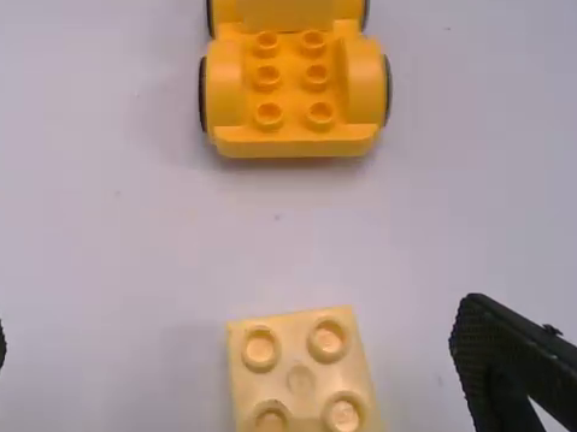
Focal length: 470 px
For pointing at the yellow block seen at 301,384, the required shift in the wrist image is down.
To aim the arm at the dark wheel seen at 210,23, jog it 7 millimeters to the left and 38 millimeters up.
Aligning the TCP with the yellow block seen at 301,384 requires a shift to the right.
